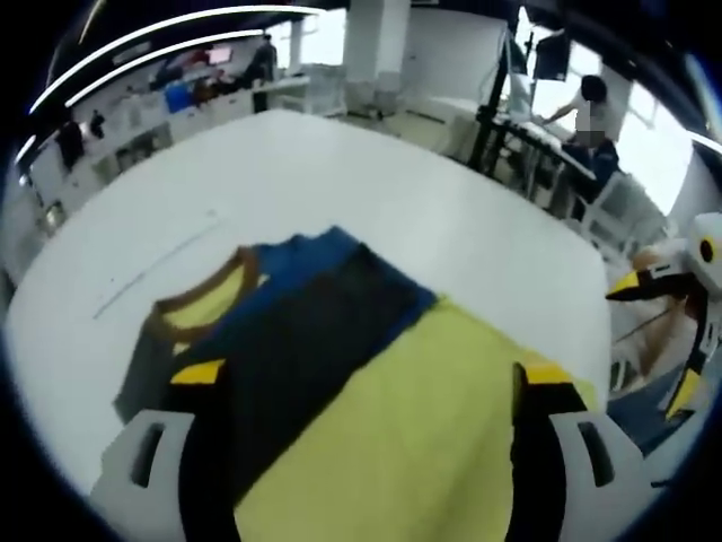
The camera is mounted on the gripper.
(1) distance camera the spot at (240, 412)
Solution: Looks like 5.5 in.
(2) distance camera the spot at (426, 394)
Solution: Looks like 6.8 in.
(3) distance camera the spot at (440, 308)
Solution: Looks like 9.1 in.
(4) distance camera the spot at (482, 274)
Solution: Looks like 10.7 in.
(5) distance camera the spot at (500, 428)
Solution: Looks like 5.9 in.
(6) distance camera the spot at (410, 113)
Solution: Looks like 159.4 in.
